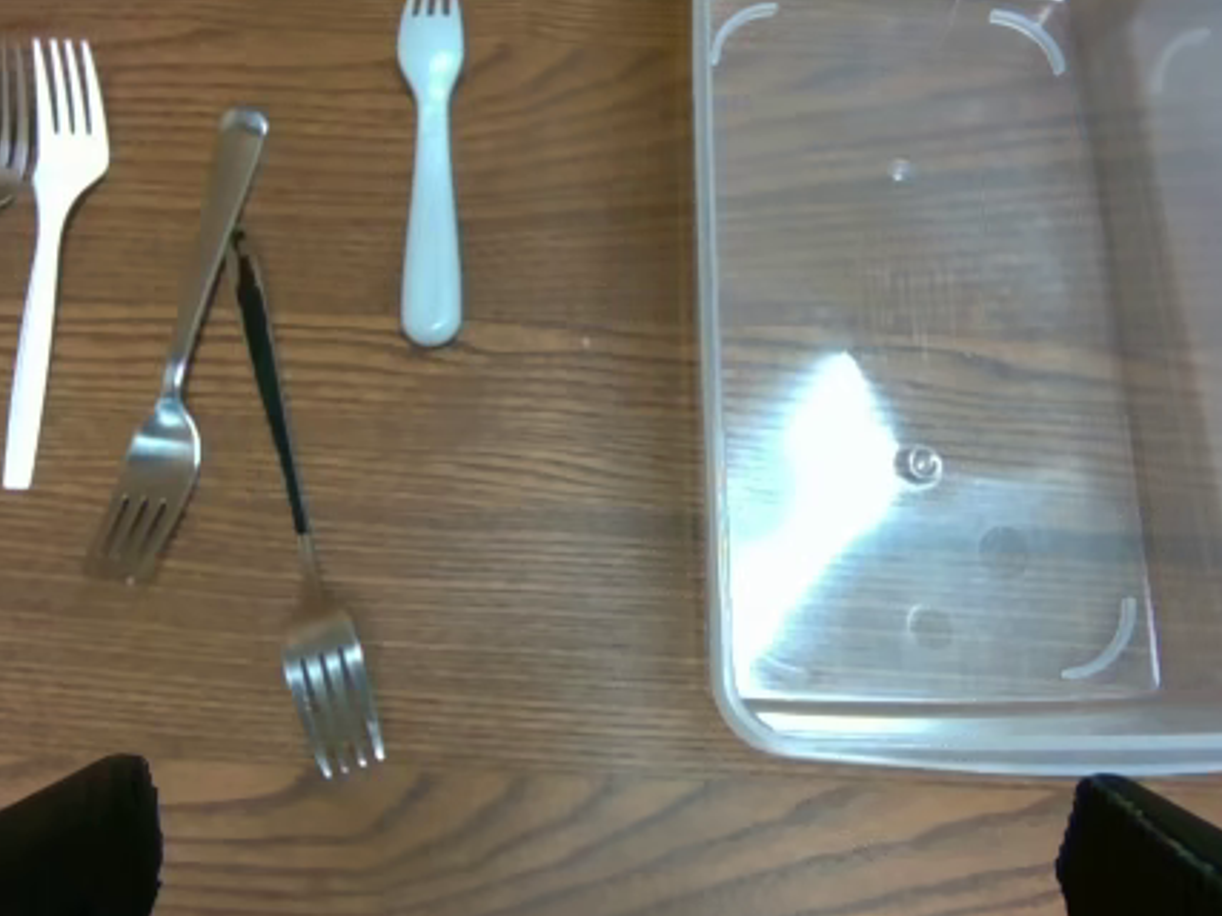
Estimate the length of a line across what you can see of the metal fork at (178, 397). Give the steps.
True size ≈ 18.4 cm
Opposite edges: (123, 580), (263, 117)
Apparent size = √((263 − 123)² + (580 − 117)²) = 484 px
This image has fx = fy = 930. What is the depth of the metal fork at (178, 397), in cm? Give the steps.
Distance = focal length × true size ÷ apparent size = 930 × 18.4 ÷ 484 = 35.4 cm
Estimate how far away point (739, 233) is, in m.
0.359
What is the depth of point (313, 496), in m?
0.327
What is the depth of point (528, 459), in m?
0.334
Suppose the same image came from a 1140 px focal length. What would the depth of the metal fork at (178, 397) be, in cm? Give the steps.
Distance = focal length × true size ÷ apparent size = 1140 × 18.4 ÷ 484 = 43.3 cm
